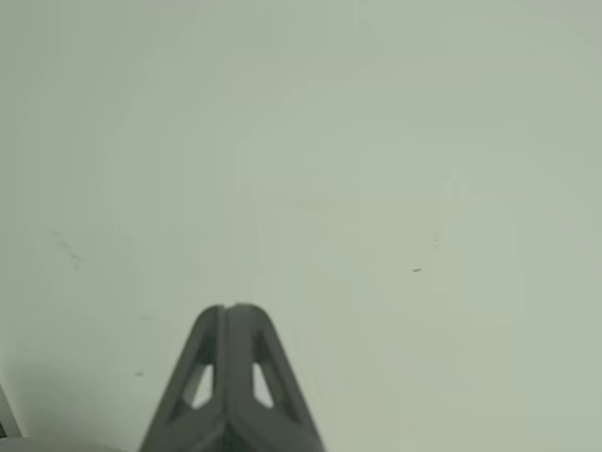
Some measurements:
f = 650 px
How far off is pixel (328, 281) from pixel (466, 173) (centimeters)?
=> 17.8 centimetres
Estimate depth: pixel (548, 323). In centimeters, please.
=> 64.9 centimetres
In terms of distance to the camera, which is greater: pixel (235, 258) or pixel (511, 36)?
=> pixel (235, 258)
what is distance of pixel (8, 171) to the camera
In centimeters, please.
=> 61.6 centimetres
Depth of pixel (403, 40) from the viewer (centimeters)?
=> 59.0 centimetres
Find the distance between pixel (511, 36) and pixel (8, 171). In centimeters, please.
=> 48.1 centimetres
